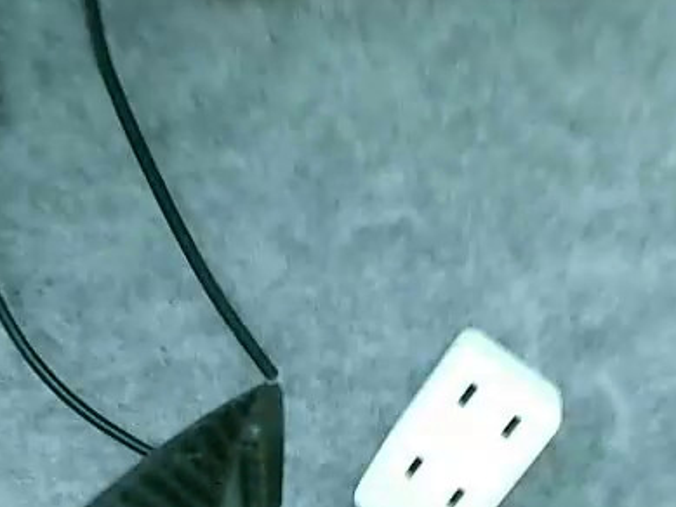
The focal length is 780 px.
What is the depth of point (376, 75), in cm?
18.6
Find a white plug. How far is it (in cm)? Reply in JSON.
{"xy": [482, 417], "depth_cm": 17.7}
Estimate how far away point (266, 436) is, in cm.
11.6
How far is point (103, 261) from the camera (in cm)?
21.2
